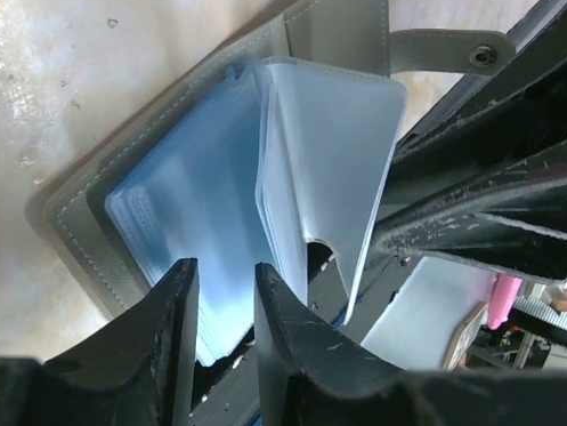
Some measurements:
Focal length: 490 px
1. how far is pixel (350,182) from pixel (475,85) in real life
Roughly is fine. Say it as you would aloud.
Two hundred thirty-four millimetres
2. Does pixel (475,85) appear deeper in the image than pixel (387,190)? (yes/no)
Yes
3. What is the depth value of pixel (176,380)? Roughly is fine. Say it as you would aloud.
One hundred thirteen millimetres
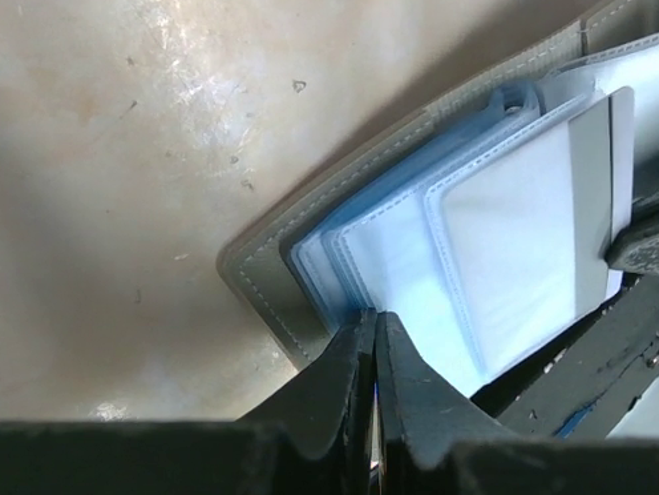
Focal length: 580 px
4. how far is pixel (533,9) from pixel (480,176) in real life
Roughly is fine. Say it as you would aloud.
Fifty-eight millimetres
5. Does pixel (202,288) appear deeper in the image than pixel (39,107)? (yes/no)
Yes
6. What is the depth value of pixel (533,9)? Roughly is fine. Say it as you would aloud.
One hundred fifty-two millimetres
